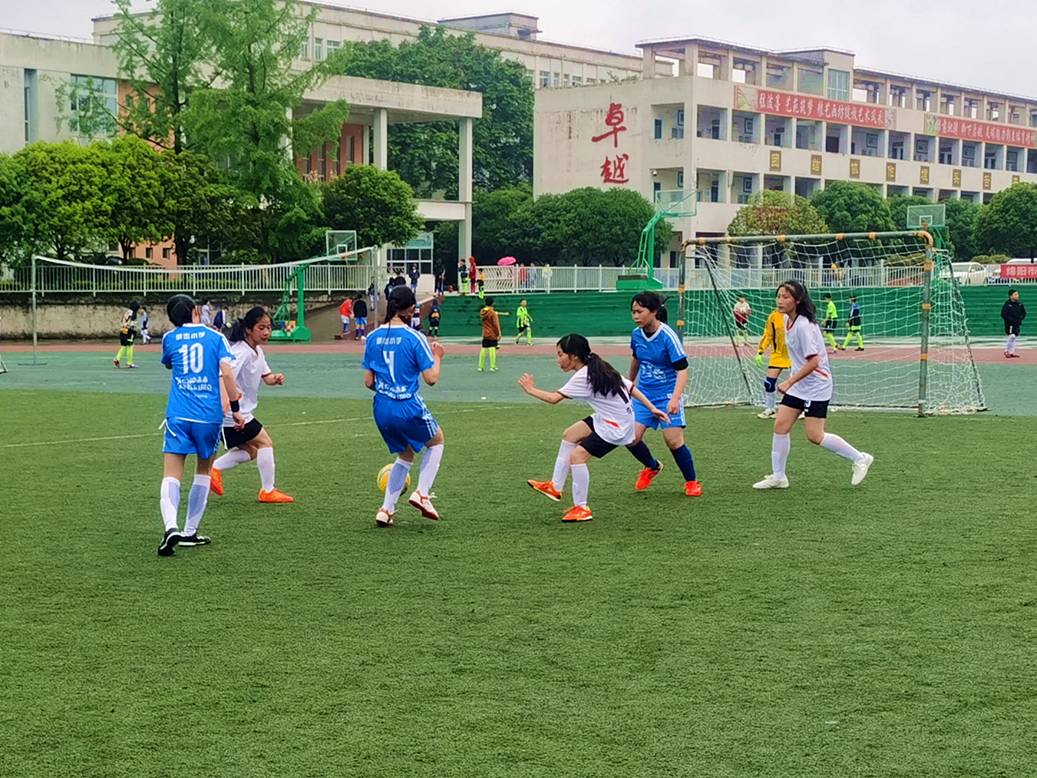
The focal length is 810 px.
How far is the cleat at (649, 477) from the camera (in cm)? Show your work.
Opposite edges: (658, 461), (637, 490)
Actual size: about 24.5 cm
Size in pixels = sqrt((658 - 637)^2 + (490 - 461)^2) = 36 px
Depth = focal length * actual size / size in pixels = 810 * 24.5 / 36 = 551.2 cm
